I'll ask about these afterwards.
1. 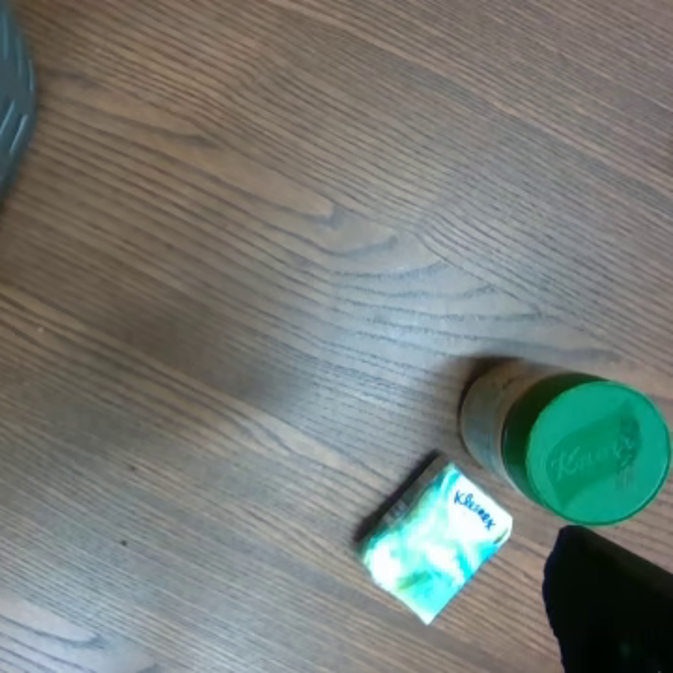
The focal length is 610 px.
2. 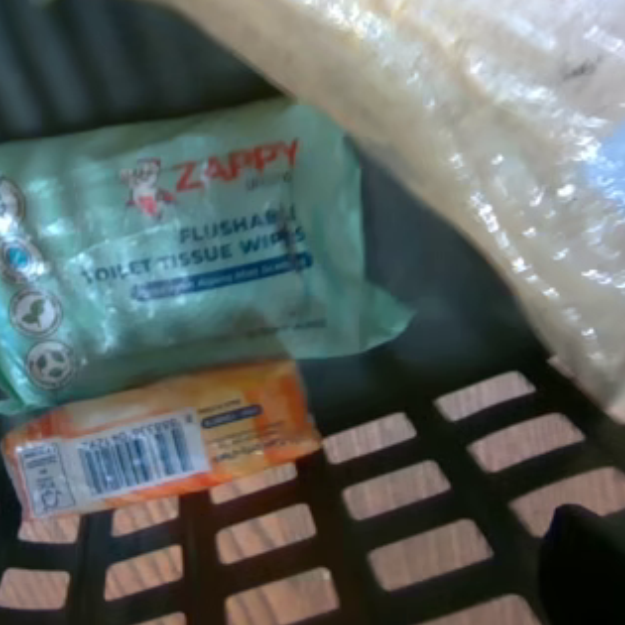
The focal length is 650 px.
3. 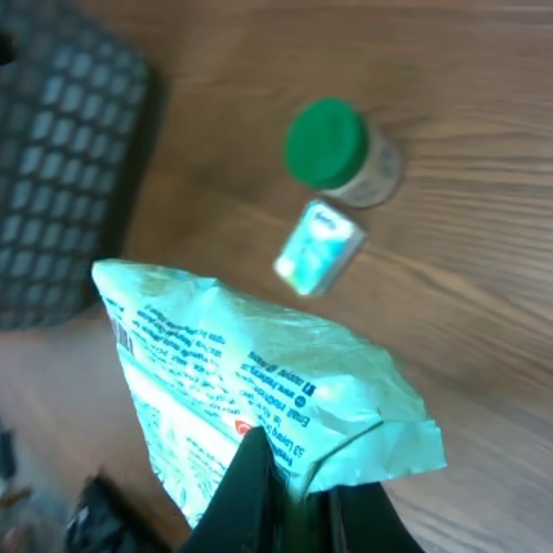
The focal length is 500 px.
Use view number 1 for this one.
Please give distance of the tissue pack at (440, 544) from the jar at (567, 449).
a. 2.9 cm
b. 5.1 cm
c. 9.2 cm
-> c
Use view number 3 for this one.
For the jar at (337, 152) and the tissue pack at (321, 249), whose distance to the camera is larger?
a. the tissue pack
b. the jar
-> a
